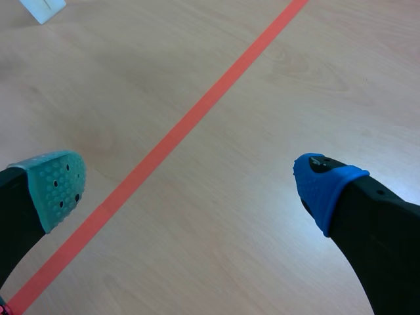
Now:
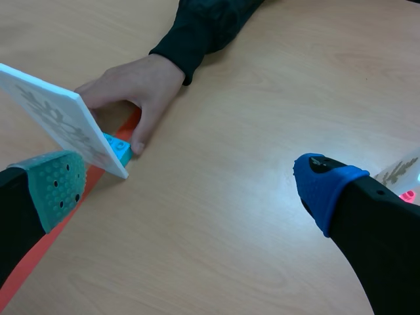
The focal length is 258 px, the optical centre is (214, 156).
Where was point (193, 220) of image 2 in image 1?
[243, 243]
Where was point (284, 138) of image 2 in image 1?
[367, 162]
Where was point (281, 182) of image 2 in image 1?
hidden
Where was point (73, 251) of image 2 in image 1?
[112, 250]
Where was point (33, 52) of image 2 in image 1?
[103, 32]
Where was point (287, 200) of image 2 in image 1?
hidden
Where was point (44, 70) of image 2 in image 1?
[111, 51]
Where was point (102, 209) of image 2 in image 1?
[147, 209]
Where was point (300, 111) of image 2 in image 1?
[392, 132]
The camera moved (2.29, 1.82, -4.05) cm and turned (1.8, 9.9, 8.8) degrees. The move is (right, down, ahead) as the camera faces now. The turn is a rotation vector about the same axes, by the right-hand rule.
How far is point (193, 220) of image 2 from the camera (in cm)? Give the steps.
In image 1: (243, 243)
Lens distortion: small
With the camera's turn undone = (243, 243) rotated by (-1.8, -9.9, -8.8) degrees = (212, 249)
Shift in y = 249 - 220 = 29 px
Pixels from centre = 249 - 156 = 93 px
Depth = (focal length * move down - pixels from centre * move ahead) / shift = (258 * 1.82 - 93 * (-4.05)) / 29 = (469.56 - (-376.65)) / 29 = 846.21 / 29 = 29.2 cm
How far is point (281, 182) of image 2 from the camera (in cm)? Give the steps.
In image 1: hidden, so can't triangulate
Depth ~ 31.3 cm
